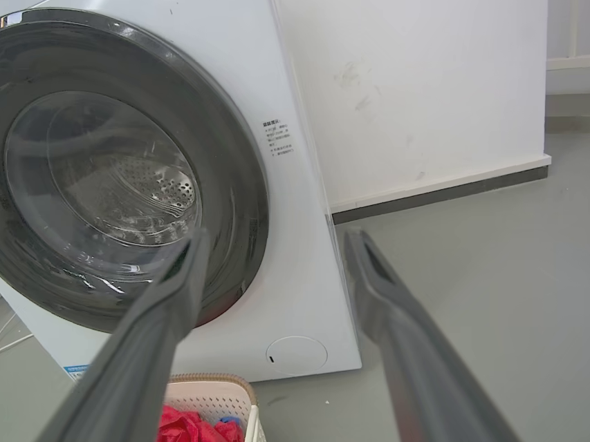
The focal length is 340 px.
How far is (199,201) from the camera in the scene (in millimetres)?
469

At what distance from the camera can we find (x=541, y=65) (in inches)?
36.76

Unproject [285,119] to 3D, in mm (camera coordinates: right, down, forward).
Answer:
(-13, -127, 423)

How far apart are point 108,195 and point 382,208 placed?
856mm

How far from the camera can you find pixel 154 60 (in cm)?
35.1

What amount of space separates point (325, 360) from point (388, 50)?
0.79 meters

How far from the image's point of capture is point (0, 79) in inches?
14.92

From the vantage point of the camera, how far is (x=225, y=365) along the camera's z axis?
657 mm

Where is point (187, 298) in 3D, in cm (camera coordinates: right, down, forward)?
(-2.8, 2.0, 8.8)

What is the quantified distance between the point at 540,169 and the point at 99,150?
3.925ft

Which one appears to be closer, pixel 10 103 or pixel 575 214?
pixel 10 103

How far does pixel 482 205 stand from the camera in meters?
1.06

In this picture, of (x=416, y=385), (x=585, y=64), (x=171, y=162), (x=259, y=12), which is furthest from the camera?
(x=585, y=64)

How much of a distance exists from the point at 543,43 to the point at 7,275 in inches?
51.06

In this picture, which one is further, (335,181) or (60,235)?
(335,181)

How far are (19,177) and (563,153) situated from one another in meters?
1.50

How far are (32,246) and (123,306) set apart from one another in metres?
0.17

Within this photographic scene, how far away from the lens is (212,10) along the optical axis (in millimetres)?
367

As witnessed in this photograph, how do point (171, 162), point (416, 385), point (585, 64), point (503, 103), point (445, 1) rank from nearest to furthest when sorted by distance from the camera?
point (416, 385), point (171, 162), point (445, 1), point (503, 103), point (585, 64)

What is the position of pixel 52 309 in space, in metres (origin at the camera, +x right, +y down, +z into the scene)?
(-0.413, 0.152, 0.548)

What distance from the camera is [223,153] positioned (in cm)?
40.7

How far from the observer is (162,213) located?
0.55 meters

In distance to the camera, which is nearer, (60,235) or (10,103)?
(10,103)
